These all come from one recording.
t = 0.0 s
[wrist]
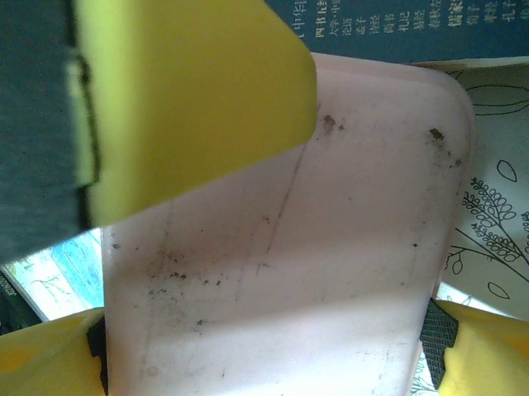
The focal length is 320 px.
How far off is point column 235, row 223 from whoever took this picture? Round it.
7cm
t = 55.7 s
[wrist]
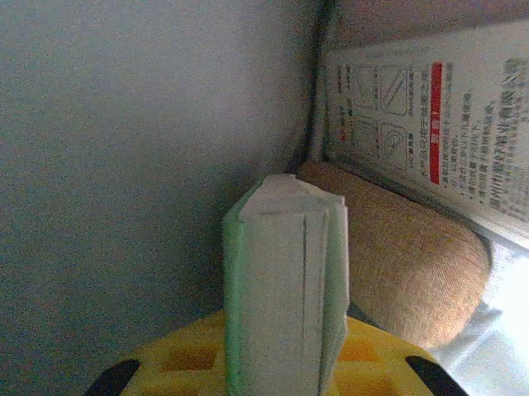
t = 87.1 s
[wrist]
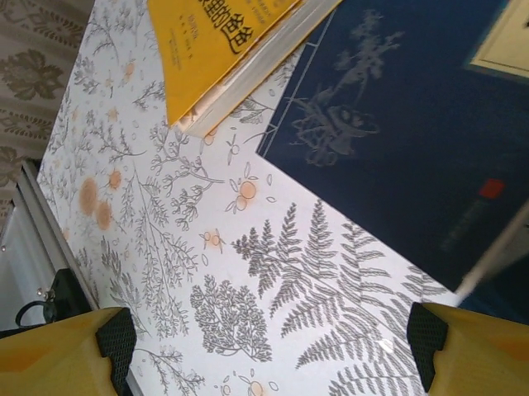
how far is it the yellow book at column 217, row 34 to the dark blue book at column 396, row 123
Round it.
13cm
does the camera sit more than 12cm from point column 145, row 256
yes
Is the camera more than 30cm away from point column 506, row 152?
no
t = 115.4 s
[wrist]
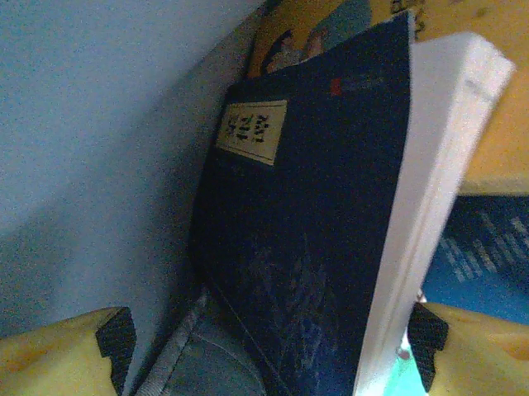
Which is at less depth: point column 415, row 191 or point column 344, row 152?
point column 415, row 191
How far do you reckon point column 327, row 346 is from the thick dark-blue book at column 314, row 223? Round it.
4cm
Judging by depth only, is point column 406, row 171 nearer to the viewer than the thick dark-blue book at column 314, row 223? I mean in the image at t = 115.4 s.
yes
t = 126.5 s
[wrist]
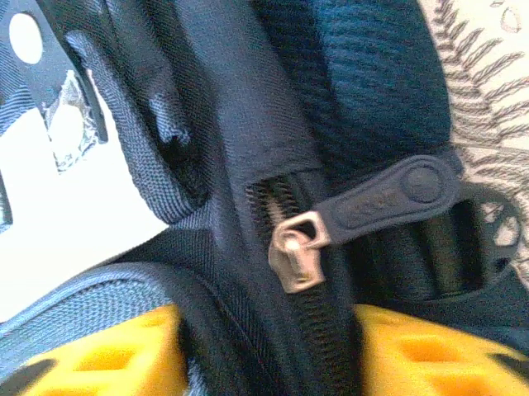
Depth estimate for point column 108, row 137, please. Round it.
9cm
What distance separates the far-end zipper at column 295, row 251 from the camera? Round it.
8cm
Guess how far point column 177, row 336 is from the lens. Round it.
8cm
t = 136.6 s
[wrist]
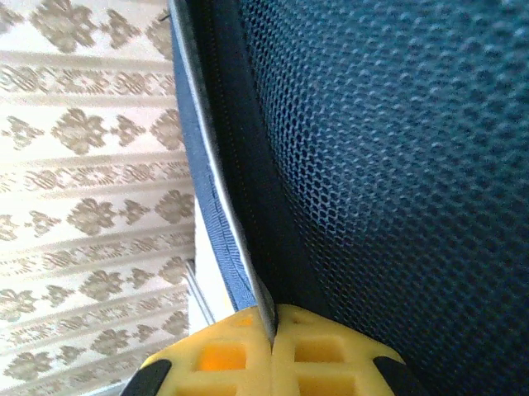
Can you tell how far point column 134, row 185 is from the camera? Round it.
54cm
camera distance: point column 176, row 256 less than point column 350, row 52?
no
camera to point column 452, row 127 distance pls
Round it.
5cm
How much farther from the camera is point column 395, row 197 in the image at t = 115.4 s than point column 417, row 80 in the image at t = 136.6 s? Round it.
3cm
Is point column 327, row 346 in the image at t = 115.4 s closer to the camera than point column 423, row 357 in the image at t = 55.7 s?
no
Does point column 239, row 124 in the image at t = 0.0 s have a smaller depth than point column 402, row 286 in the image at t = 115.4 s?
yes
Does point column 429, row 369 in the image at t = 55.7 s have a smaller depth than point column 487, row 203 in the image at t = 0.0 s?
yes
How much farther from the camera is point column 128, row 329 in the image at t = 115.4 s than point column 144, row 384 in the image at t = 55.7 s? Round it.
4cm
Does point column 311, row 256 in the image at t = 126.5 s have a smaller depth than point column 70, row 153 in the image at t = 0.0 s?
no
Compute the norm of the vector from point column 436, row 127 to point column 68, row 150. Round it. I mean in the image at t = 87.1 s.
39cm
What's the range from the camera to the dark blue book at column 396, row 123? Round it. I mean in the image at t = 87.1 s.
14cm
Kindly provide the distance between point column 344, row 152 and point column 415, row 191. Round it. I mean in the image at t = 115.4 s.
3cm
